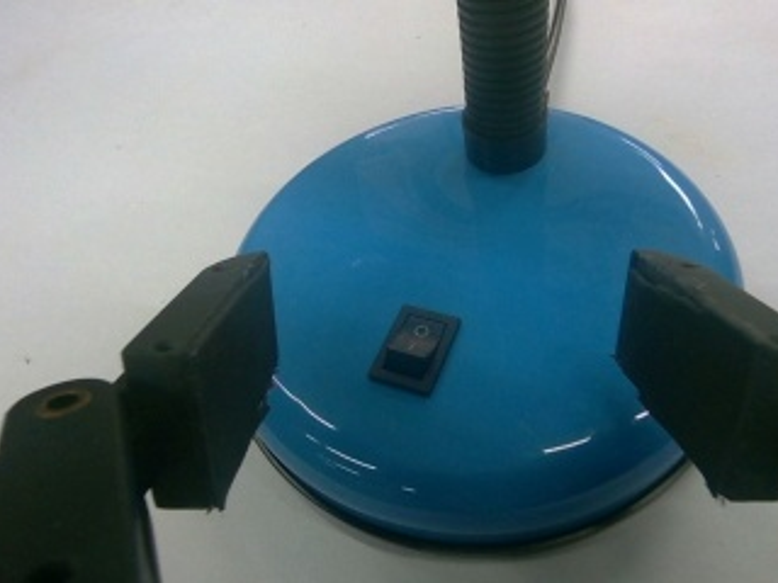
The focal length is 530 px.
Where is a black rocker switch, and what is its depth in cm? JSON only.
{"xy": [412, 355], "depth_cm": 11.9}
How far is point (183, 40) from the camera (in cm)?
30.0
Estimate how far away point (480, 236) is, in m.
0.143
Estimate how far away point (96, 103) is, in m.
0.269
